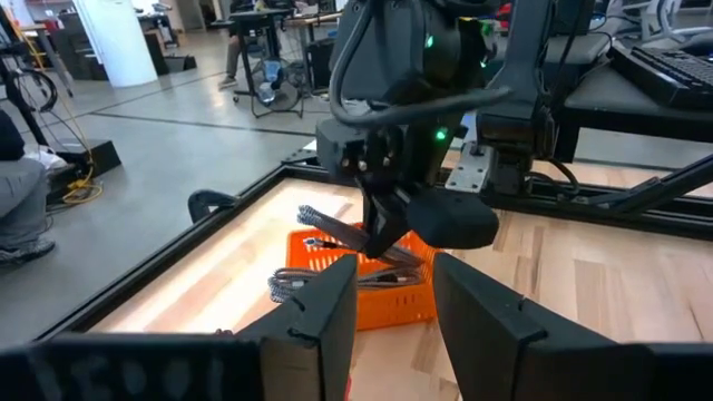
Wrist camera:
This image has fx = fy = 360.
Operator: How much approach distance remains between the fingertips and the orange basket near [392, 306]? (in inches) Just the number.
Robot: 7
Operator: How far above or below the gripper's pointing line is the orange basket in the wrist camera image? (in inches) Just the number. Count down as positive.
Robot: 6
